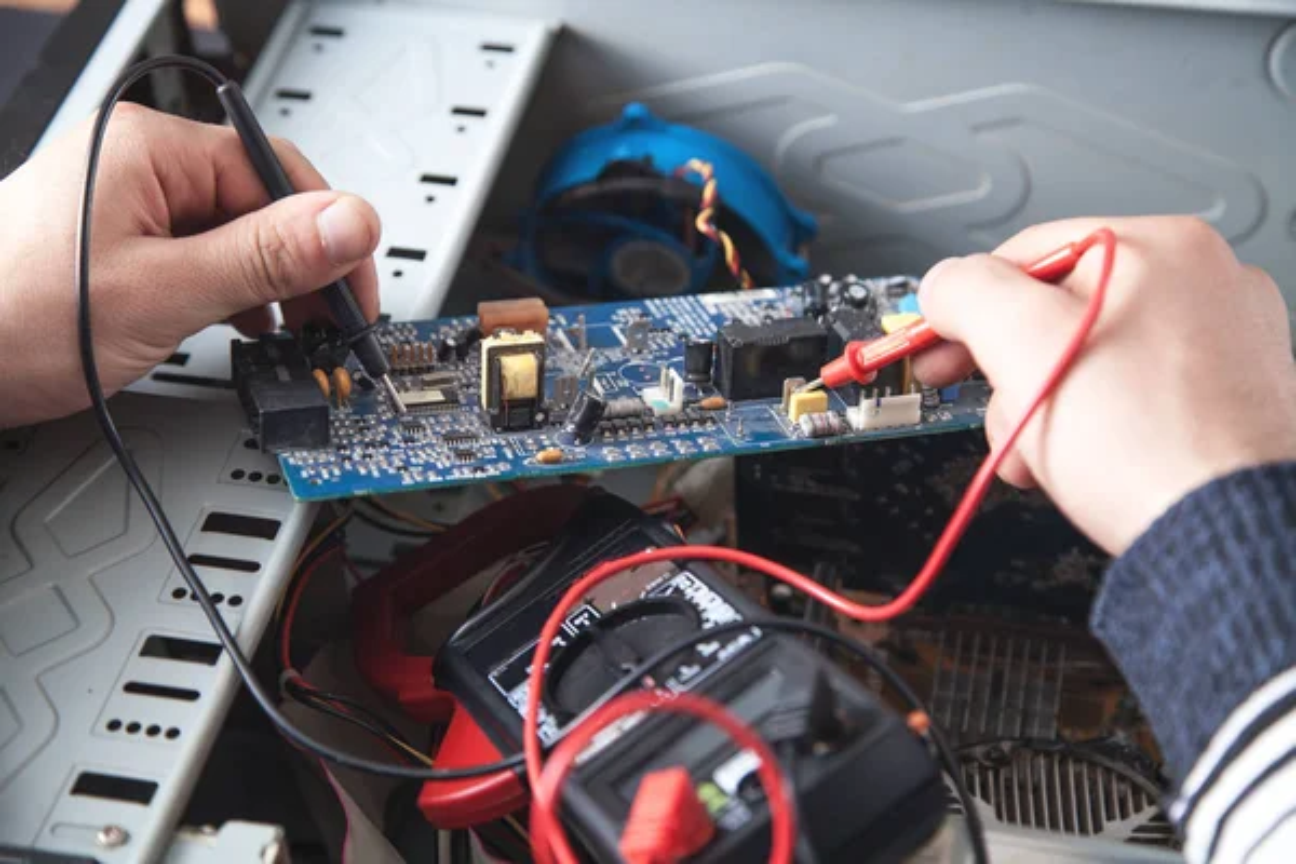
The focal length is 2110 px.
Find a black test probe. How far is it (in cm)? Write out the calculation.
Position in the image: (333, 290)
Opposite edges: (225, 83), (402, 411)
Span in the image = sqrt((402 - 225)^2 + (411 - 83)^2) = 373 px
Real span ≈ 10.1 cm
Depth = focal length * real span / span in the image = 2110 * 10.1 / 373 = 57.1 cm
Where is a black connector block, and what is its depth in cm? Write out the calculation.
Position in the image: (279, 394)
Opposite edges: (251, 342), (307, 446)
Span in the image = sqrt((307 - 251)^2 + (446 - 342)^2) = 118 px
Real span ≈ 3.1 cm
Depth = focal length * real span / span in the image = 2110 * 3.1 / 118 = 55.4 cm
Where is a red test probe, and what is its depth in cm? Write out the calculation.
Position in the image: (923, 331)
Opposite edges: (800, 389), (1087, 247)
Span in the image = sqrt((1087 - 800)^2 + (389 - 247)^2) = 320 px
Real span ≈ 8.4 cm
Depth = focal length * real span / span in the image = 2110 * 8.4 / 320 = 55.4 cm
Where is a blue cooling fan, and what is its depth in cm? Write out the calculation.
Position in the image: (653, 214)
Opposite edges: (530, 210), (813, 221)
Span in the image = sqrt((813 - 530)^2 + (221 - 210)^2) = 283 px
Real span ≈ 9.5 cm
Depth = focal length * real span / span in the image = 2110 * 9.5 / 283 = 70.8 cm
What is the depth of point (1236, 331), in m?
0.498
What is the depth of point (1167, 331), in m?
0.490
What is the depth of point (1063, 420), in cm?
48.4
